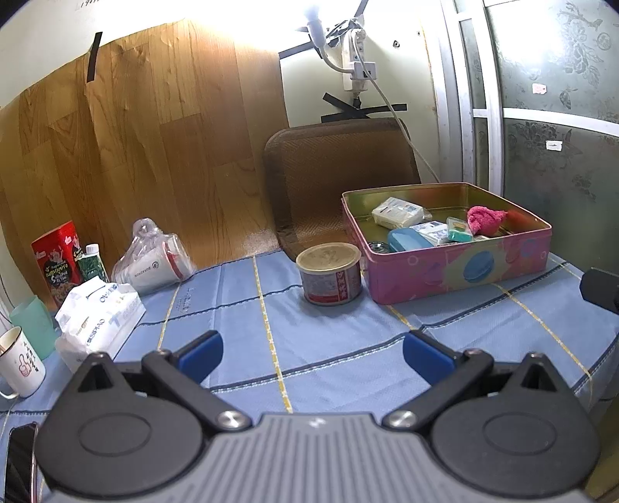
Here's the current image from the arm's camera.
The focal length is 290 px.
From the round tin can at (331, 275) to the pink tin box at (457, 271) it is 15.9cm.
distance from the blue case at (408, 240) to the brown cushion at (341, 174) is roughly 24.6cm
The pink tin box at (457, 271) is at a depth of 33.1cm.
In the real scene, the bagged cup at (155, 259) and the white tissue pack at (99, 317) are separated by 17.8cm, point to point.
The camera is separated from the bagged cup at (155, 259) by 46.8cm.
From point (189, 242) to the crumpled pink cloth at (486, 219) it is 58.3cm.
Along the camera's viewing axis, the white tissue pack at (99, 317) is 31.0cm out.
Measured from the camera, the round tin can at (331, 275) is 34.5cm away.
